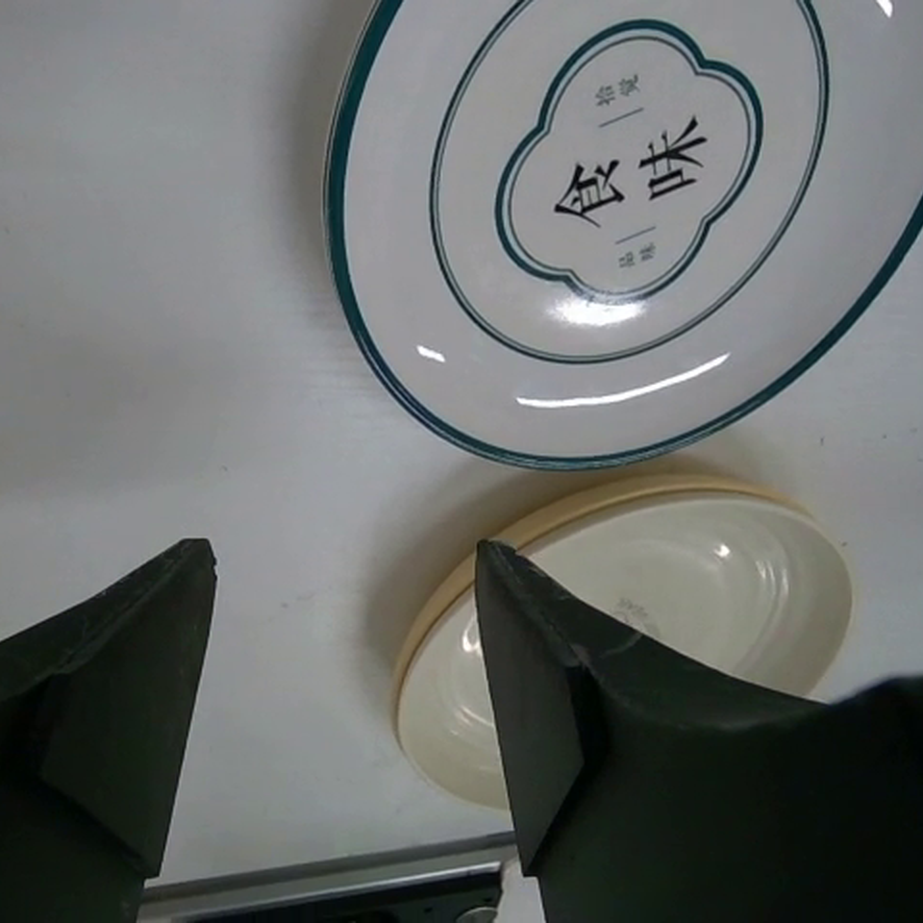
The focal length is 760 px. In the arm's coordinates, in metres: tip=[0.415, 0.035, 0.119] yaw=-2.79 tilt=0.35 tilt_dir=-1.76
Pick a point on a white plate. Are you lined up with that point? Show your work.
White plate: pixel (608, 216)
Spot straight below the gripper: (288, 348)
Error right in the image ≈ 0.095 m
Error up in the image ≈ 0.036 m
Image right, in the arm's axes = (cos(yaw), sin(yaw)) = (cos(-2.79), sin(-2.79)) = (-0.939, -0.344)
Image up, in the arm's axes = (-sin(yaw), cos(yaw)) = (0.344, -0.939)
Move = error right × image right + error up × image up = 0.095 × (-0.939, -0.344) + 0.036 × (0.344, -0.939) = (-0.077, -0.066) m
New position = tip + move = (0.415, 0.035) + (-0.077, -0.066) = (0.338, -0.031) m
Length of the move = √((-0.077)² + (-0.066)²) = 0.101 m
Lined up (within 0.02 m)? 0.101 ≥ 0.02, so no
